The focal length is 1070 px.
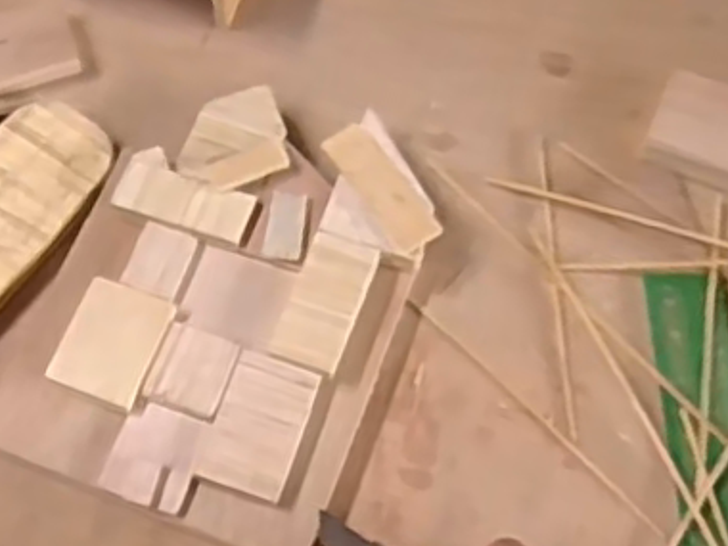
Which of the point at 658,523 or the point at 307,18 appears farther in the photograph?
the point at 307,18

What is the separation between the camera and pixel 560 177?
663 mm

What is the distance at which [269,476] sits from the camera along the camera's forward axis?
554mm

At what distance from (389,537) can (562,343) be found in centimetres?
15.1

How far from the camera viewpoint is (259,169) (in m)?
0.623

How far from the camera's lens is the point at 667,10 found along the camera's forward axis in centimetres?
72.5

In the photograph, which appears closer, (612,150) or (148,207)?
(148,207)

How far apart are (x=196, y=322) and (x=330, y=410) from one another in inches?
3.51

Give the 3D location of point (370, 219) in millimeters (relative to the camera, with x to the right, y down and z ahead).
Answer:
(3, -30, 613)

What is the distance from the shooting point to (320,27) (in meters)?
0.706

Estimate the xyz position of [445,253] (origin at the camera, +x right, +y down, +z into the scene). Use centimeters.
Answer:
(4.7, -1.1, 64.2)

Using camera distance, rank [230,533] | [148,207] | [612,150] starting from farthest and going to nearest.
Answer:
[612,150], [148,207], [230,533]

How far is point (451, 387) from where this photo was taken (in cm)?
60.8

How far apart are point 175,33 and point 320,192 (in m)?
0.162

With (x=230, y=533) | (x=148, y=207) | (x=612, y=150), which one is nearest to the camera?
(x=230, y=533)

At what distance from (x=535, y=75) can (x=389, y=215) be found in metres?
0.153

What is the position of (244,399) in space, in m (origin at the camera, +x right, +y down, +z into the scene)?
(-0.065, 0.068, 0.571)

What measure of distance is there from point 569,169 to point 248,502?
0.925 feet

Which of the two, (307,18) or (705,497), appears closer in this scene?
(705,497)

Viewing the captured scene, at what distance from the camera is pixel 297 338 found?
58.4cm

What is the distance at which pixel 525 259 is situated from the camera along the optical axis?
0.643m

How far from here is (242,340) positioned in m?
0.586

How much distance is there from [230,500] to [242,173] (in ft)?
0.625
